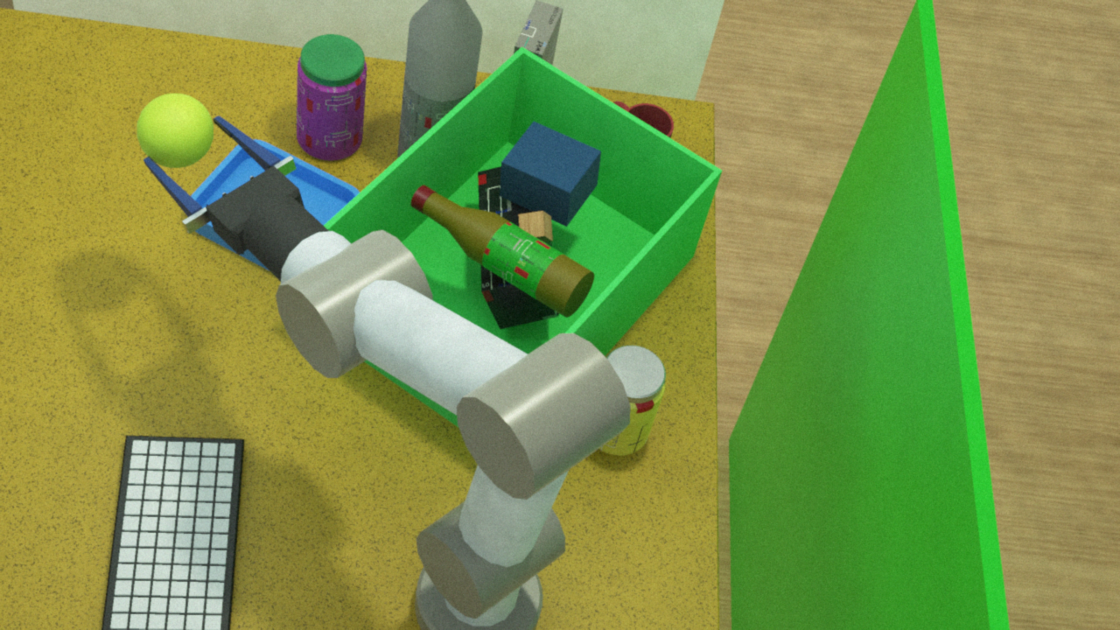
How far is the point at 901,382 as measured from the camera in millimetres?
1982

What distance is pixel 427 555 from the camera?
5.441ft

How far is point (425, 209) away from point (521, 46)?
0.274m

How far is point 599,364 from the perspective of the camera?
4.627ft

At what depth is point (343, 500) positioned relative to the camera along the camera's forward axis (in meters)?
1.836

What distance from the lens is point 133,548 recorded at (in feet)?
5.748

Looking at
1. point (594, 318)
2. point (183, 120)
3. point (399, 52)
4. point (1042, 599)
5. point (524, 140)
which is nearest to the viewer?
point (183, 120)

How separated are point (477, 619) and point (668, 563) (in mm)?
248

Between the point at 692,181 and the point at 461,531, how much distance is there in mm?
602

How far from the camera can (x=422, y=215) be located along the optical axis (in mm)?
2062

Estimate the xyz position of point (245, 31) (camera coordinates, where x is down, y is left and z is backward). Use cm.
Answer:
(-42.4, 47.0, -245.6)

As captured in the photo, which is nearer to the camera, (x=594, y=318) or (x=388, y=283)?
(x=388, y=283)

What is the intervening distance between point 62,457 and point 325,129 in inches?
20.73

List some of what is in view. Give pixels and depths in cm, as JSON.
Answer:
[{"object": "block", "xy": [537, 225], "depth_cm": 191.5}, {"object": "bottle", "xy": [510, 252], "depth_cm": 186.1}]

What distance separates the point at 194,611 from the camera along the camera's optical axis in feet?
5.634

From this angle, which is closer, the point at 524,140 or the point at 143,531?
the point at 143,531

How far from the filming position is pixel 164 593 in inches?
67.87

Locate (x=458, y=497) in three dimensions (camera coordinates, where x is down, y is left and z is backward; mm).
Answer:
(206, 114, -1859)
